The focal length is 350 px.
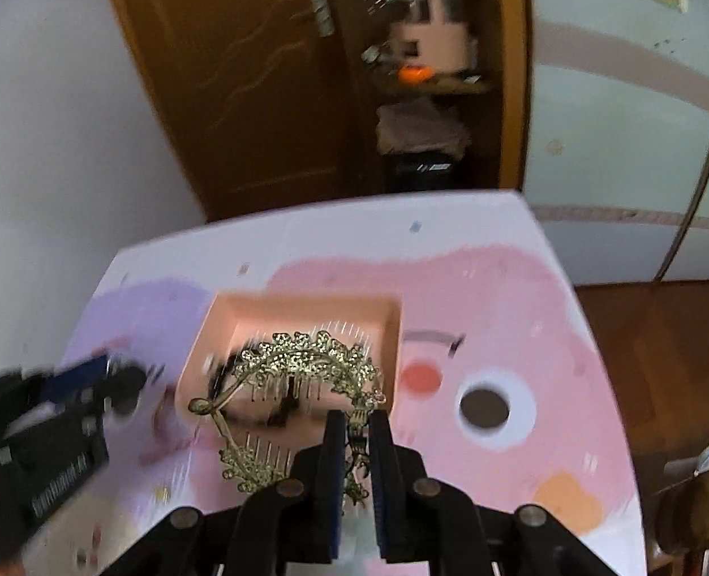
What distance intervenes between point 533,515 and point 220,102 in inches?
62.65

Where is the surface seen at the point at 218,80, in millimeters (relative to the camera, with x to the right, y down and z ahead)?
(-554, -883, 1175)

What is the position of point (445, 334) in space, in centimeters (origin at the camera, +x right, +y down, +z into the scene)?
(8.2, 4.1, 30.2)

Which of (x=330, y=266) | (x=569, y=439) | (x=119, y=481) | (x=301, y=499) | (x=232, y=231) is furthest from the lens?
(x=232, y=231)

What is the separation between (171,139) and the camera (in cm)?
133.4

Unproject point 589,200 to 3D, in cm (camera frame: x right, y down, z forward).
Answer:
(69.6, -28.3, 84.0)

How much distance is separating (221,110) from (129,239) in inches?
26.15

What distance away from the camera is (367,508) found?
209 mm

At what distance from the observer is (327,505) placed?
70 mm

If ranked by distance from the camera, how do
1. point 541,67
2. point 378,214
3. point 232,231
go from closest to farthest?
point 378,214 < point 232,231 < point 541,67

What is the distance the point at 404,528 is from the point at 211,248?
459 millimetres

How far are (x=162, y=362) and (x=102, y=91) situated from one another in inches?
49.40

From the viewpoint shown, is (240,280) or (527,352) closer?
(527,352)

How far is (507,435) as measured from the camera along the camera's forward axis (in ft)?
0.75

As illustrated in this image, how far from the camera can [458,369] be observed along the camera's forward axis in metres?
0.28

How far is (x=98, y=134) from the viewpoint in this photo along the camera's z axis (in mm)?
915

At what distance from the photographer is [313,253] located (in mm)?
407

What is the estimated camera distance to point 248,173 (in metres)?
1.53

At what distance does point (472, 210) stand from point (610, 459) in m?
0.33

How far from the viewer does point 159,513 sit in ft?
0.71

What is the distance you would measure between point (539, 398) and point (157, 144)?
5.300 feet

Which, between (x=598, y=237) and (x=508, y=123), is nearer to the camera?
(x=508, y=123)
